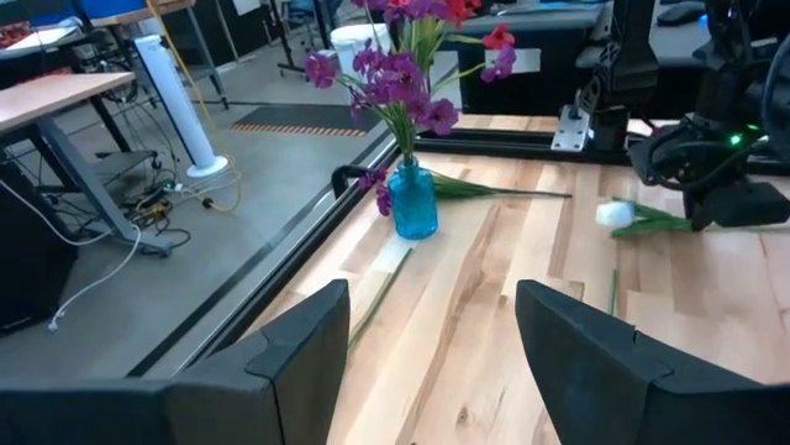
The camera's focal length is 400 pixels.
How about the blue vase @ column 410, row 184, does it exceed 120 mm across?
A: Yes B: No
B
Before I go further, how long is the blue vase @ column 410, row 184?
A: 217 mm B: 55 mm C: 109 mm
C
camera to the blue vase @ column 410, row 184 distance pls
A: 1529 mm B: 536 mm C: 2582 mm D: 905 mm
B
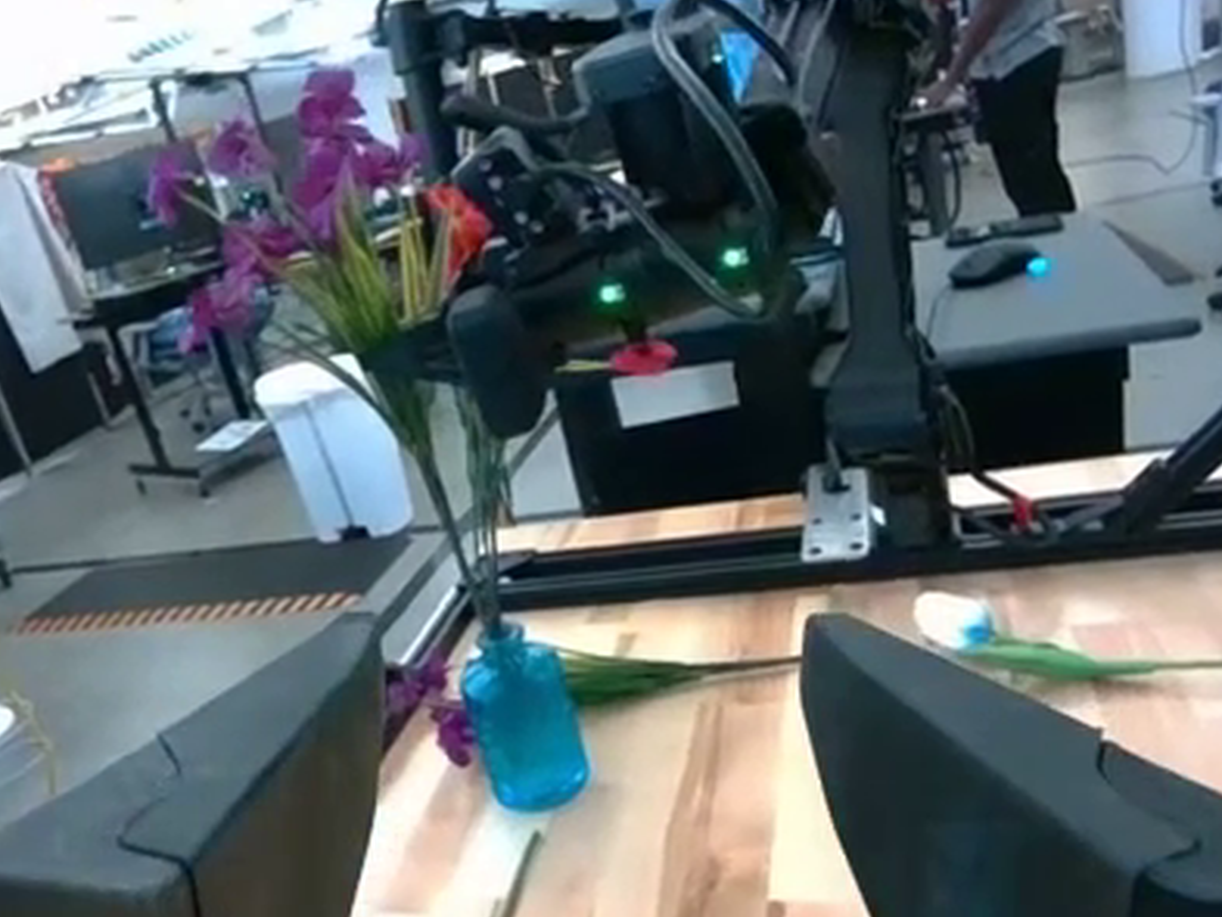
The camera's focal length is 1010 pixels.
camera to the blue vase @ column 514, row 676 distance pls
A: 334 mm B: 594 mm C: 1056 mm D: 1877 mm
B
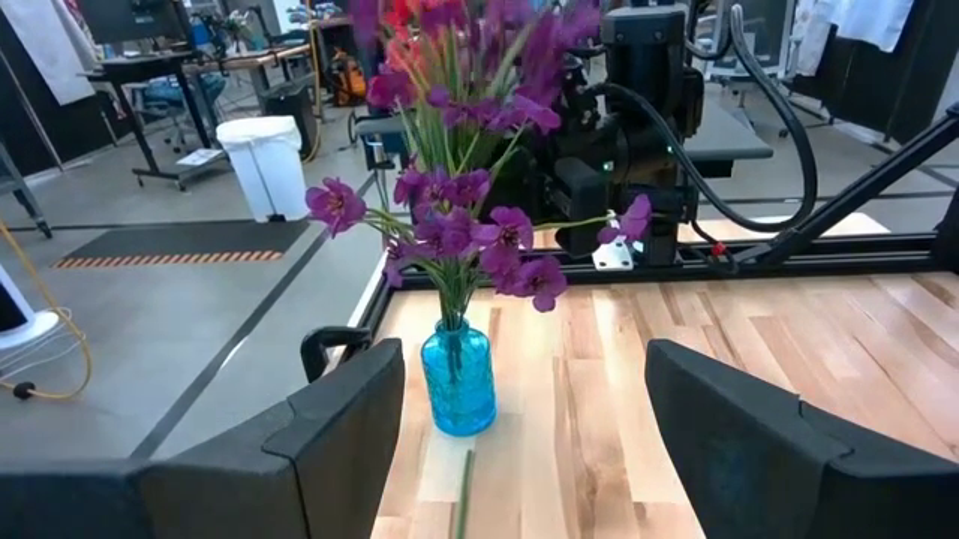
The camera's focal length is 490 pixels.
camera to the blue vase @ column 457, row 366 distance pls
A: 426 mm B: 278 mm
A
